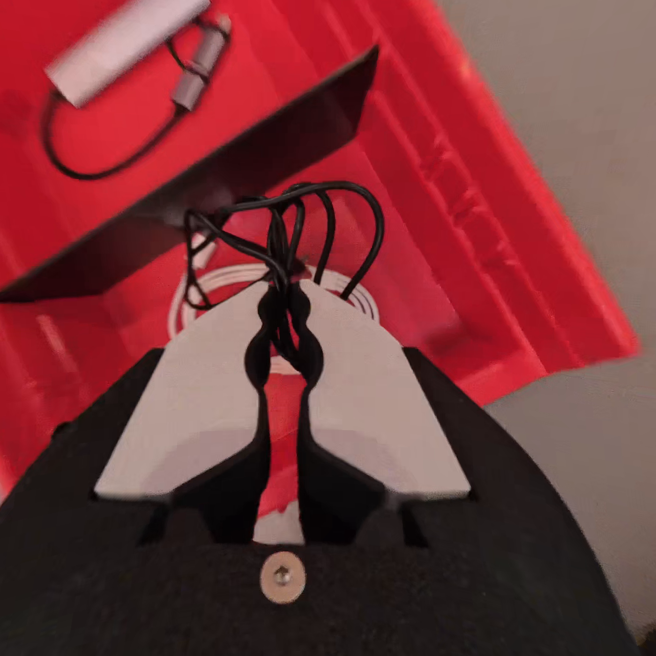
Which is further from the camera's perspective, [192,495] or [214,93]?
[214,93]

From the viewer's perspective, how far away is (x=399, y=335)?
0.225 meters

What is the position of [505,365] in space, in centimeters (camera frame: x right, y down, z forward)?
(7.6, 1.6, 17.5)

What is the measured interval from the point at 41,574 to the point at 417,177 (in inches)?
7.17

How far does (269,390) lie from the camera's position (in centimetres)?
22.7

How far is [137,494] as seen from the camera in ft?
0.198

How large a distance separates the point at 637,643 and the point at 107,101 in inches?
17.68

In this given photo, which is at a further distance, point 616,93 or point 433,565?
point 616,93

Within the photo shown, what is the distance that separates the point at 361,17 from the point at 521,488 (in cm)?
16.8

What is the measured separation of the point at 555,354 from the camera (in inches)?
6.19

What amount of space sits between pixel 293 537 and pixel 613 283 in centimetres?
23.4

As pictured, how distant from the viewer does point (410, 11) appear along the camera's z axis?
12.2 centimetres

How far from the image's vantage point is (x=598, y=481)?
0.229 metres

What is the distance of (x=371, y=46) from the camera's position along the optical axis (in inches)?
5.40

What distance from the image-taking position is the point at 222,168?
0.526ft

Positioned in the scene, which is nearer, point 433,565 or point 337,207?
point 433,565

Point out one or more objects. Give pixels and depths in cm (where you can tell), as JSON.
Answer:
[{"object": "coiled white cable", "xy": [194, 298]}, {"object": "black divider", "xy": [209, 176], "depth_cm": 16.1}, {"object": "red bin", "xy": [448, 157], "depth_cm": 14.6}]

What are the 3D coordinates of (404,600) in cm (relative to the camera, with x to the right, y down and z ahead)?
(0.9, 3.4, 4.9)
